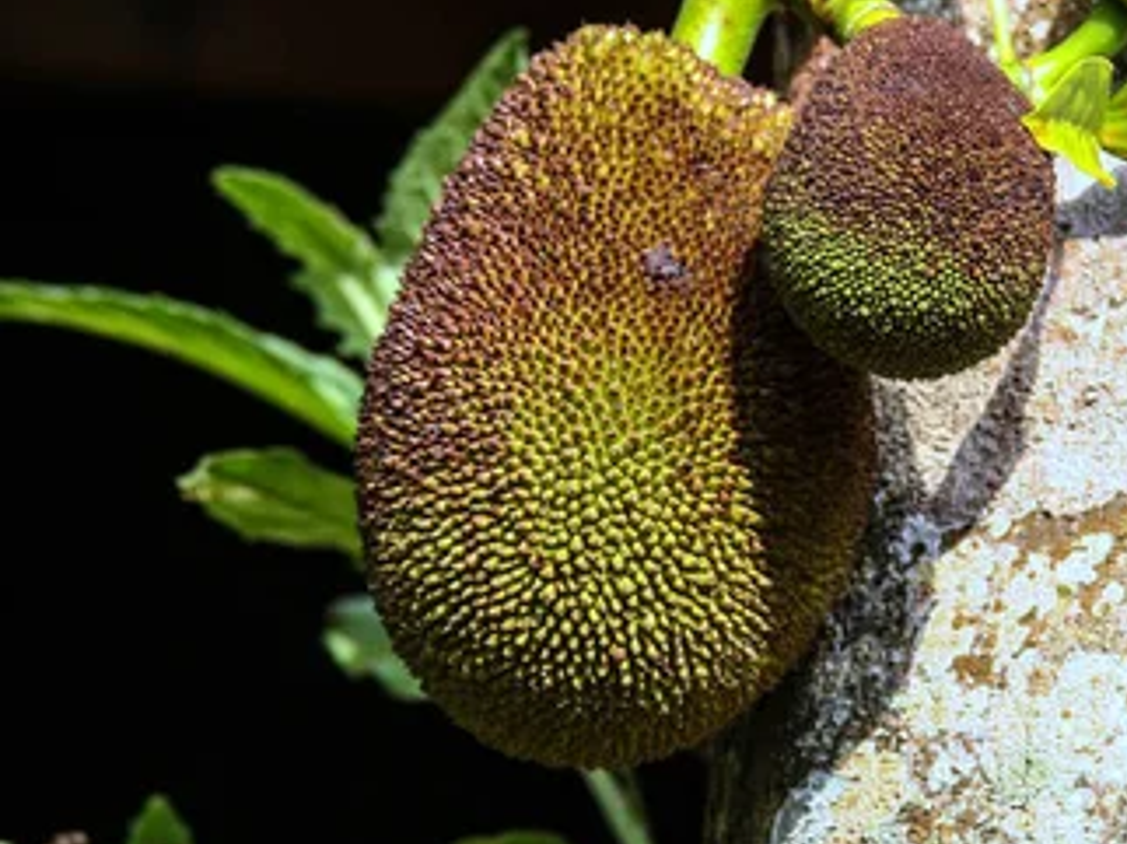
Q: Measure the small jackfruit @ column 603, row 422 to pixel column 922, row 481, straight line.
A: 8.7 centimeters.
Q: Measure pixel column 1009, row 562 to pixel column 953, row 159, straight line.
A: 11.2 centimeters.
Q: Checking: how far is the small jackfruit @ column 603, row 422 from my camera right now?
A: 108.8 centimeters.
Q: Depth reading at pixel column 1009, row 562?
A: 109.6 centimeters.
